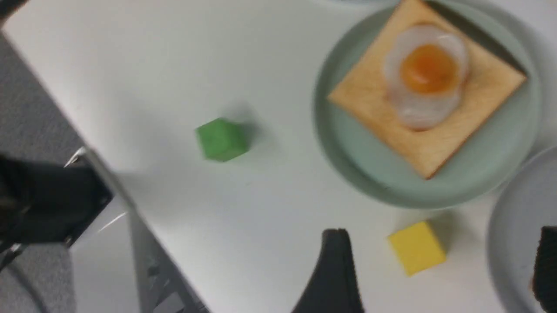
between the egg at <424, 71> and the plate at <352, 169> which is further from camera The plate.
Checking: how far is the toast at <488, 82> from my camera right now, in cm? ~31.2 cm.
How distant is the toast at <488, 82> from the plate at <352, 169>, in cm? ~13.4 cm.
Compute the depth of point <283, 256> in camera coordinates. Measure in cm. ~40.0 cm.
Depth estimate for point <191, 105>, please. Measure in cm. ~46.2 cm.
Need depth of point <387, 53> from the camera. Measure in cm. ~34.4 cm.
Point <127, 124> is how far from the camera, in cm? ~49.8 cm.
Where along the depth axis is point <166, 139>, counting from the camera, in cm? ~47.2 cm.
